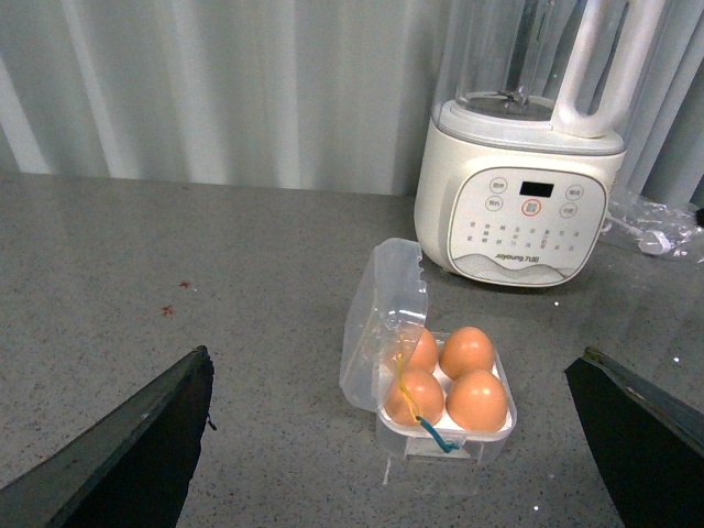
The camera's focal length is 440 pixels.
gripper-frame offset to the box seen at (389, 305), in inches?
Using the gripper's own axes, the move from the fingertips to the box seen at (389, 305) is 0.5 in to the right, 2.7 in down and 4.9 in forward.
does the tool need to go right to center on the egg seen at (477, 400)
Yes
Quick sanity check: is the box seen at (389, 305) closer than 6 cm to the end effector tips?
No
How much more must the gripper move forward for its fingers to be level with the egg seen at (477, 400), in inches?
Estimated 5.5 in.
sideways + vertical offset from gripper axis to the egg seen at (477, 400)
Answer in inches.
The gripper should go 3.1 in to the right and 6.3 in down.
